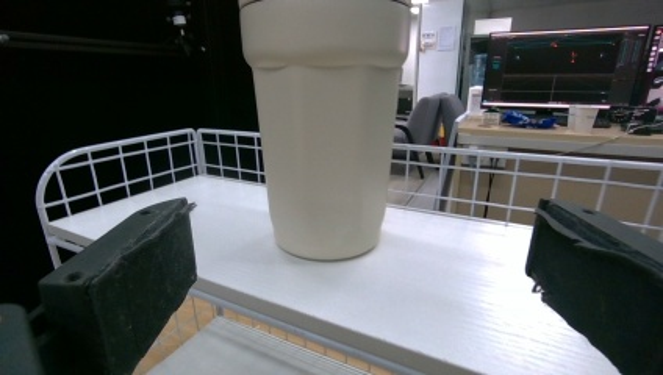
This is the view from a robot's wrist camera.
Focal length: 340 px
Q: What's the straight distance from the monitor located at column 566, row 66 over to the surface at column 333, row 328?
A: 187.9 centimeters
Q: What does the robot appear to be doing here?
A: It seems to be reaching with its open gripper to grasp the cream-coloured cup on the shelf.
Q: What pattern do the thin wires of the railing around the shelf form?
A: Grid
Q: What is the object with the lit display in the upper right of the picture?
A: It is a computer monitor standing on a desk.
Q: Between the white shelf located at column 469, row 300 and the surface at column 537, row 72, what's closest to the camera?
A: the white shelf located at column 469, row 300
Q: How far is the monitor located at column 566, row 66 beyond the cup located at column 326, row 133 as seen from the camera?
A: 138.5 centimeters
